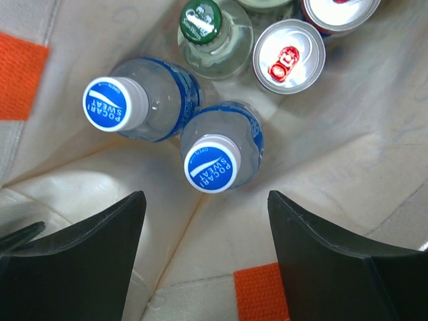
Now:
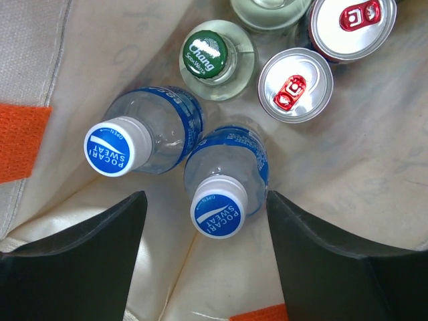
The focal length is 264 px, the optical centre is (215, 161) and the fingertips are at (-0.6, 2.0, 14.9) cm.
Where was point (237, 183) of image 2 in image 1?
[230, 141]
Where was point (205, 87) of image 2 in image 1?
[202, 60]
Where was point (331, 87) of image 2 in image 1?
[323, 58]
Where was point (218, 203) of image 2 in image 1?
[211, 156]
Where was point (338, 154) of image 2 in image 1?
[338, 130]
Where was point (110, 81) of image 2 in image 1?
[109, 39]
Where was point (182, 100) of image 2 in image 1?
[180, 71]
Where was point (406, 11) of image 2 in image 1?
out of view
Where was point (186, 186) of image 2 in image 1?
[182, 152]
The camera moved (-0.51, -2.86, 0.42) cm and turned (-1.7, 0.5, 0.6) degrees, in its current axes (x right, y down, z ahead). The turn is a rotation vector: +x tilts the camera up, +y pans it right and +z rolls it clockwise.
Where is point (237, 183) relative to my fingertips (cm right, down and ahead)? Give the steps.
Match in image 1: (230, 141)
Lens distortion: small
Corrected for the turn = (230, 141) rotated by (1.7, -0.5, -0.6) degrees = (227, 133)
Disparity in y = 133 − 183 = -50 px
Pixels from centre = 133 − 161 = -28 px
Depth = (focal length × move down − pixels from centre × move ahead) ÷ disparity = (264 × (-2.86) − (-28) × 0.42) ÷ (-50) = (-755.04 − (-11.76)) ÷ (-50) = -743.28 ÷ (-50) = 14.9 cm
Right of the camera = (x − centre x) × depth ÷ focal length = (237 − 215) × 14.9 ÷ 264 = 1.2 cm
Down from the camera = (y − centre y) × depth ÷ focal length = (183 − 161) × 14.9 ÷ 264 = 1.2 cm
From the fingertips = (right, down, depth) − fingertips = (1.2, 1.2, 14.9) − (-0.6, 2.0, 14.9) = (1.8, -0.8, 0.0) cm
Would closing now pinch that exact spot? maybe
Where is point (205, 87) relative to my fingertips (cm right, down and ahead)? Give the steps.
Match in image 1: (202, 60)
Lens distortion: small
Corrected for the turn = (202, 60) rotated by (1.7, -0.5, -0.6) degrees = (198, 51)
Disparity in y = 51 − 87 = -36 px
Pixels from centre = 51 − 161 = -110 px
Depth = (focal length × move down − pixels from centre × move ahead) ÷ disparity = (264 × (-2.86) − (-110) × 0.42) ÷ (-36) = (-755.04 − (-46.2)) ÷ (-36) = -708.84 ÷ (-36) = 19.7 cm
Right of the camera = (x − centre x) × depth ÷ focal length = (205 − 215) × 19.7 ÷ 264 = -0.7 cm
Down from the camera = (y − centre y) × depth ÷ focal length = (87 − 161) × 19.7 ÷ 264 = -5.5 cm
From the fingertips = (right, down, depth) − fingertips = (-0.7, -5.5, 19.7) − (-0.6, 2.0, 14.9) = (-0.1, -7.5, 4.8) cm
Would closing now pinch that exact spot? no
